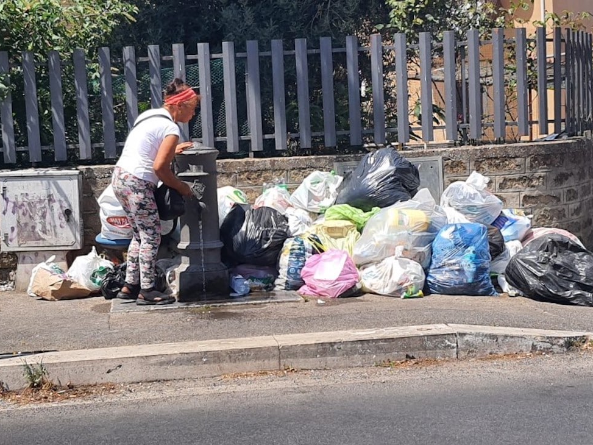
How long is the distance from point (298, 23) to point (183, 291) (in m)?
4.40

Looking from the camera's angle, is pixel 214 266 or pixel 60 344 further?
pixel 214 266

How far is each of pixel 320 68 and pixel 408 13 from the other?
183 cm

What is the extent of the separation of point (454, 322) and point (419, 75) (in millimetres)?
3723

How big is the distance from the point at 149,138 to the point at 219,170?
5.77 ft

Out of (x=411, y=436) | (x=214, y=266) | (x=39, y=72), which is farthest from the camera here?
(x=39, y=72)

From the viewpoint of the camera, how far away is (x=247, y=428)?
4.59 meters

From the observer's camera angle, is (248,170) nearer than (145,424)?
No

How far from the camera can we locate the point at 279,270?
771 centimetres

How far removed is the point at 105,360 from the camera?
5.50 metres

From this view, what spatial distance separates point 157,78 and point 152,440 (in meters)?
4.85

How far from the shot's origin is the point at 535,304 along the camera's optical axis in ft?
24.0

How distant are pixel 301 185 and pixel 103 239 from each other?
1.88m

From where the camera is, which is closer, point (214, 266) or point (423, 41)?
point (214, 266)

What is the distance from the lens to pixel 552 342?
603 cm

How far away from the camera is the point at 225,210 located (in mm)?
7952

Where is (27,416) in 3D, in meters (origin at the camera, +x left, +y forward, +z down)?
(1.48, 4.93, 1.07)

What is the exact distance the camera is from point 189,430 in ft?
15.1

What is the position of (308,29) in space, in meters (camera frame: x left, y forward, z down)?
(-0.14, 10.55, -2.28)

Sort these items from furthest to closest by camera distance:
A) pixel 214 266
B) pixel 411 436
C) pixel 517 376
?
pixel 214 266, pixel 517 376, pixel 411 436

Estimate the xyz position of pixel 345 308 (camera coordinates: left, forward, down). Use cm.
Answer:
(-39, 700, 68)

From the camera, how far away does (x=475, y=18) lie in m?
11.2

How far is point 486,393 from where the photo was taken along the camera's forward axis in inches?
201
